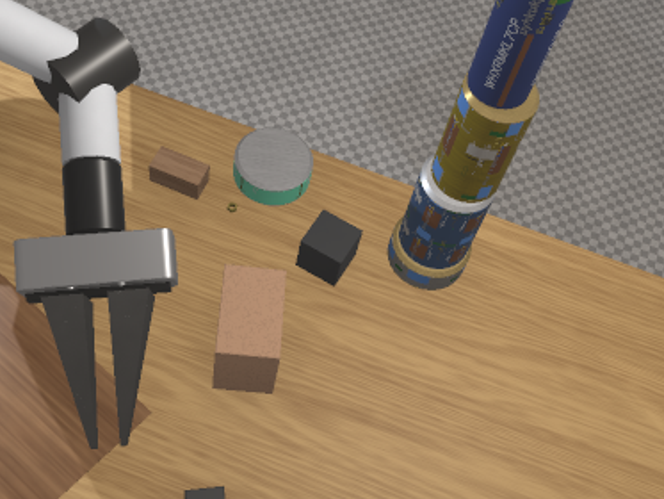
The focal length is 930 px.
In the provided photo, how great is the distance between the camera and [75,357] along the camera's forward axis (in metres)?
0.62

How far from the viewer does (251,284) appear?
0.87m

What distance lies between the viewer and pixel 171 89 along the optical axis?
2.29 m

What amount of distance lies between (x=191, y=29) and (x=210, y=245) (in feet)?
5.06

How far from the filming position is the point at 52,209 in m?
0.97

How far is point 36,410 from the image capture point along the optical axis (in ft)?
2.81

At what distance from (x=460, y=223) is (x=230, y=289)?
0.22 metres

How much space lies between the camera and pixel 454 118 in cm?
80.7

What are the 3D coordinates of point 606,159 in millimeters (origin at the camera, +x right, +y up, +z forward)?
(689, 225, 2365)

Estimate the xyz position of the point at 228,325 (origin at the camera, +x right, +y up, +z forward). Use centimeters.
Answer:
(-9.3, -6.8, 84.2)

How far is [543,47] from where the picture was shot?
28.05 inches

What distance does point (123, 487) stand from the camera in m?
0.83

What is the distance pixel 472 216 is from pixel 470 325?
14.4cm

